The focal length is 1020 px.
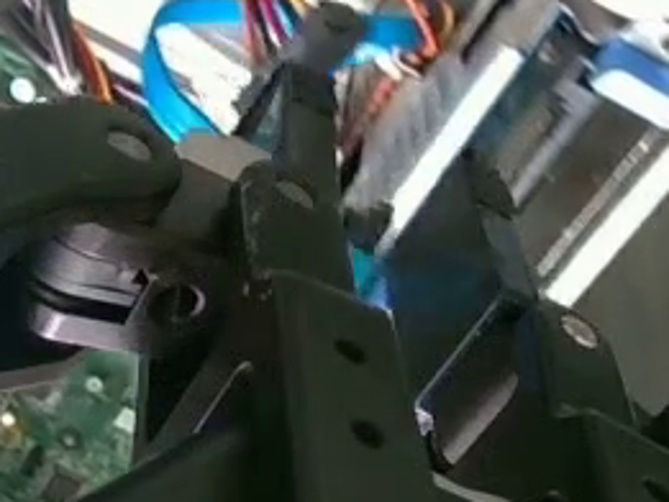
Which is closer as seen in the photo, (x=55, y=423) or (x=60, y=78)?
(x=60, y=78)

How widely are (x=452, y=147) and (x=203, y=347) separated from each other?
110mm

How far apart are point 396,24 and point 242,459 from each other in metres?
0.174

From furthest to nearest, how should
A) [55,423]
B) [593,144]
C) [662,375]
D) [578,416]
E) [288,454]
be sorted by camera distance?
1. [55,423]
2. [662,375]
3. [593,144]
4. [578,416]
5. [288,454]

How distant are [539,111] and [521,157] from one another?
10 mm

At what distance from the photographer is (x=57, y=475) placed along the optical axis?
445 millimetres

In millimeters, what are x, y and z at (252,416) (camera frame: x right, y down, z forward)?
(-7, 14, 90)

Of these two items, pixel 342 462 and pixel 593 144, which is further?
pixel 593 144

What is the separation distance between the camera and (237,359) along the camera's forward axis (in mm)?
99

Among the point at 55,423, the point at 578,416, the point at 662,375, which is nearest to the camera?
the point at 578,416

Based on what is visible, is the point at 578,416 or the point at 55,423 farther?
the point at 55,423

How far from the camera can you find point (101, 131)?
0.112 meters

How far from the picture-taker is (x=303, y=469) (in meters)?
0.078

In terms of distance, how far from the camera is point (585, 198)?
0.695 feet

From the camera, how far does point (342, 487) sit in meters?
0.077

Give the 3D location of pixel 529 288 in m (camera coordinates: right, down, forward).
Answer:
(0.025, 0.005, 0.134)

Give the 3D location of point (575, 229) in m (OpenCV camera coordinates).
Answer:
(0.051, -0.005, 0.216)

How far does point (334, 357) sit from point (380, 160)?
17.0cm

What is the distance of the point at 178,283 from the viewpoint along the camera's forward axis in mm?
111

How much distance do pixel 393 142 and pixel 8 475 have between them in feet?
0.929

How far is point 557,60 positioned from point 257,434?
13.5 cm

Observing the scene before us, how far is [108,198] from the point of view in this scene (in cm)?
10.4

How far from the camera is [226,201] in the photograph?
119 millimetres
